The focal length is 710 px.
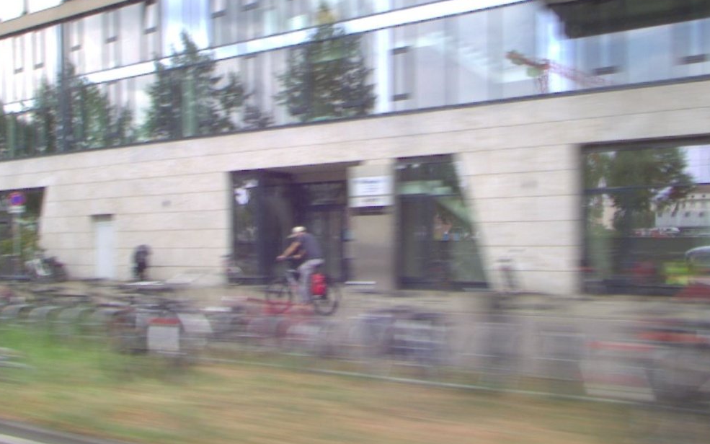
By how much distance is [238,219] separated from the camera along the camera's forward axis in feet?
85.7

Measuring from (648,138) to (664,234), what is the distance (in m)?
8.52

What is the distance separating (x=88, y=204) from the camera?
26.7 metres

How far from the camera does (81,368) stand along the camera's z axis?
773 centimetres

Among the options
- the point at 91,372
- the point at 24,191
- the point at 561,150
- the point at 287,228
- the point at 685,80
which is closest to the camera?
the point at 91,372

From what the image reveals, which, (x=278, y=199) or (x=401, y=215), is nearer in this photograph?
(x=401, y=215)

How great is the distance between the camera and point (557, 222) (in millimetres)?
18038

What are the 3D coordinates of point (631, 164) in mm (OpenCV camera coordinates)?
(6680, -1323, 17608)

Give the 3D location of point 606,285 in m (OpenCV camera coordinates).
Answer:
(5.91, 1.44, 17.01)

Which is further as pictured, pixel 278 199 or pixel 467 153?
pixel 278 199

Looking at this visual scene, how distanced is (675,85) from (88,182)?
20315mm

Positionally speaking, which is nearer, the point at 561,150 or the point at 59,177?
the point at 561,150

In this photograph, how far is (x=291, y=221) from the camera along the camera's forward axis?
24315 mm

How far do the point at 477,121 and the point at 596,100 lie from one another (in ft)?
9.84

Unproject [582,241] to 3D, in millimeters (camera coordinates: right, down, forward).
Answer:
(5689, 487, 18176)

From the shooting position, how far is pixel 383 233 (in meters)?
19.7

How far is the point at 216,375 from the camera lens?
7633mm

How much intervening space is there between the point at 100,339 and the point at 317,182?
15506 millimetres

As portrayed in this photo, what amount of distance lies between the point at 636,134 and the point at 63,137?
2124 cm

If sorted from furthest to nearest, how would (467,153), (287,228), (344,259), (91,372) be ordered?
(287,228) → (344,259) → (467,153) → (91,372)

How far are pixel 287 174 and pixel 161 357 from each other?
16087mm

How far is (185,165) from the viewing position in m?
24.3

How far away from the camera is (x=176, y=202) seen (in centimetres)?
2447
